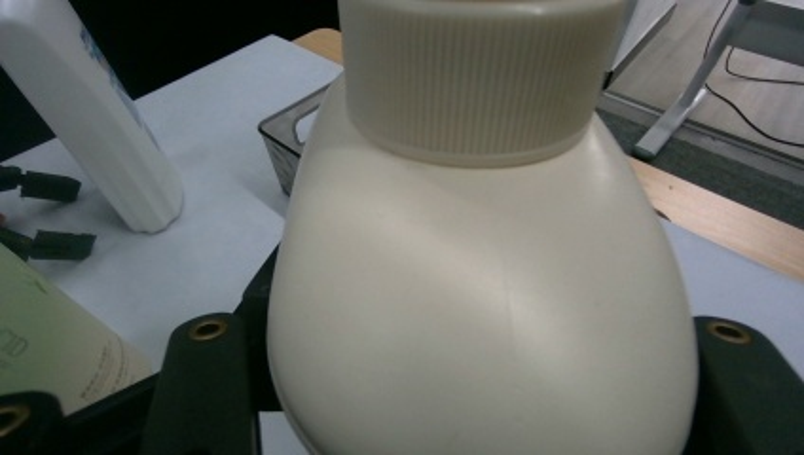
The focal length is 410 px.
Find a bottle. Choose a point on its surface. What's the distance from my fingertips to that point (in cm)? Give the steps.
Where the fingertips would meet: pixel (433, 251), depth: about 11.2 cm
Bottle: pixel (54, 63), depth: about 25.3 cm
Ahead = object depth - fingertip depth = 25.3 - 11.2 = 14.1 cm
Right of the fingertips: about -22.4 cm
Down from the fingertips: about -10.8 cm
Total distance = sqrt(ahead^2 + right^2 + down^2) = sqrt(14.1^2 + (-22.4)^2 + (-10.8)^2) = 28.6 cm
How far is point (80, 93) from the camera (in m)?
0.273
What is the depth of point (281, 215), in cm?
38.2
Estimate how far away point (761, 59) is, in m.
1.700
